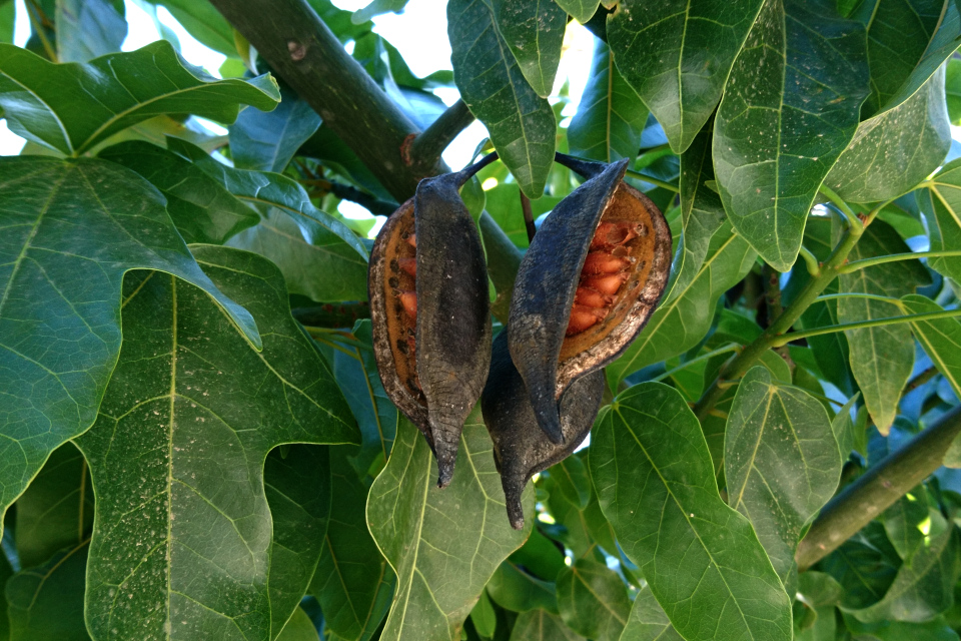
Before I pick it up, is the split seed pod at (430,310) wider than 20 millimetres? True or false? true
How wide does the green leaf at (778,462) measure? Don't use digits. forty-nine millimetres
What distance separates the green leaf at (778,462) from the camera? Don't use digits. four hundred fifty-six millimetres
From the image, estimate how long the green leaf at (778,462) really is. Don't use digits. ninety millimetres
Please, the length of the split seed pod at (430,310)? Don't use digits. one hundred two millimetres
